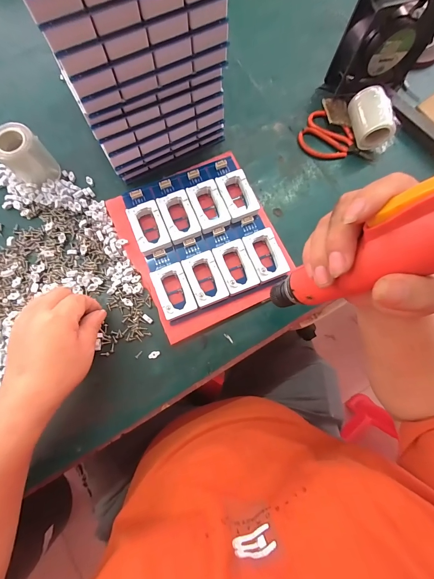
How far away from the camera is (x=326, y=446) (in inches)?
12.72

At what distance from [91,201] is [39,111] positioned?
0.185 metres

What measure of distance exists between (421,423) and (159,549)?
11.21 inches

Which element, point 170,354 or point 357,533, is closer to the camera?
point 357,533

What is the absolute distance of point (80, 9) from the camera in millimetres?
213

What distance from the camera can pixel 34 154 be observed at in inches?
13.32

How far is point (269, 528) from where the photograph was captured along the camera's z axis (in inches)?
9.23

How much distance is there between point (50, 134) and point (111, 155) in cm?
15.5

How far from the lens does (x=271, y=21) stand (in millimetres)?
470

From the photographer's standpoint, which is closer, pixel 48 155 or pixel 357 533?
pixel 357 533

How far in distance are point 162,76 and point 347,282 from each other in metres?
0.275

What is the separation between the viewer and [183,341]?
0.343 m

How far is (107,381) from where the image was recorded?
0.333m

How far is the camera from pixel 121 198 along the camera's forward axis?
37.0 centimetres

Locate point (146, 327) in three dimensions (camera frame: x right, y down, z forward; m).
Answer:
(-0.088, 0.048, 0.346)

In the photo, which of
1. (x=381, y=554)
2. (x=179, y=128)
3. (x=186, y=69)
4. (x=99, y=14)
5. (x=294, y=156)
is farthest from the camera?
(x=294, y=156)

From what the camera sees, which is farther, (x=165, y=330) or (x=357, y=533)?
(x=165, y=330)

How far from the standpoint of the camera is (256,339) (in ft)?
1.142

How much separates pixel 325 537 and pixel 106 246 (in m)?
0.364

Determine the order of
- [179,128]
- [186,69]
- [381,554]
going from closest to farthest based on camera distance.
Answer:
[381,554] → [186,69] → [179,128]

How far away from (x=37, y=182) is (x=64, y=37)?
0.643 ft

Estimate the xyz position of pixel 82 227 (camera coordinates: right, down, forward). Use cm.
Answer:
(-18.0, -8.3, 36.8)

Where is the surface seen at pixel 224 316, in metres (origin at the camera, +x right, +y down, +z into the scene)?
(0.010, 0.034, 0.344)
